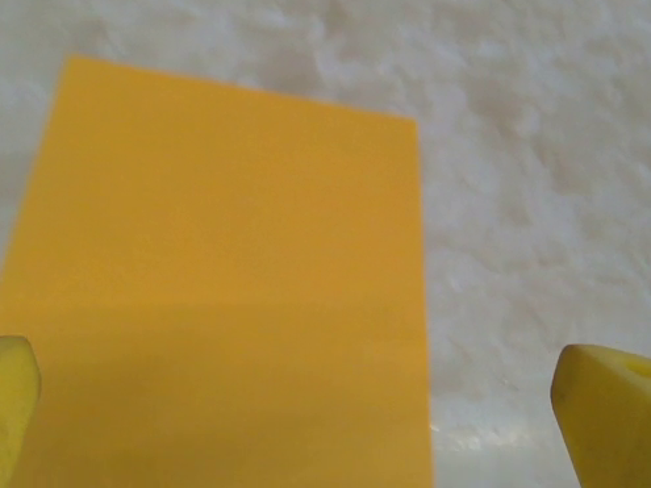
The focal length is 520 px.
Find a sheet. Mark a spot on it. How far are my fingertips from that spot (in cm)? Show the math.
Where the fingertips would meet: pixel (295, 368), depth ~ 9.4 cm
Sheet: pixel (221, 280), depth ~ 23.9 cm
Ahead = object depth - fingertip depth = 23.9 - 9.4 = 14.5 cm
Right of the fingertips ~ -3.3 cm
Down from the fingertips ~ 1.2 cm
Distance = sqrt(ahead**2 + right**2 + down**2) = sqrt(14.5**2 + (-3.3)**2 + 1.2**2) = 14.9 cm
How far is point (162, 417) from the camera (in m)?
0.210
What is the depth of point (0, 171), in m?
0.236
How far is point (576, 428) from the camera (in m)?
0.088
